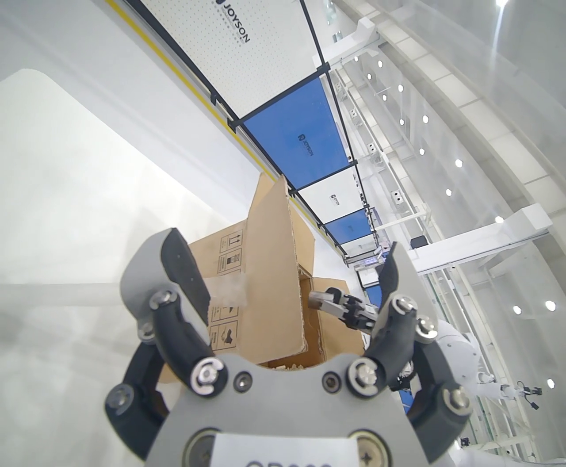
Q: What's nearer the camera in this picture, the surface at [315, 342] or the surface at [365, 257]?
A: the surface at [315, 342]
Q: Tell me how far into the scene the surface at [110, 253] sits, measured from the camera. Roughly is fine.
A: 0.3 meters
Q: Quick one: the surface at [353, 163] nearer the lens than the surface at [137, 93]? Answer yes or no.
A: no
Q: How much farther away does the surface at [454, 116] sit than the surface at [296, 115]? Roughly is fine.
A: 5.0 meters
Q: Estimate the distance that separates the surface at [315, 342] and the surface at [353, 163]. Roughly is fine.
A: 3.0 meters
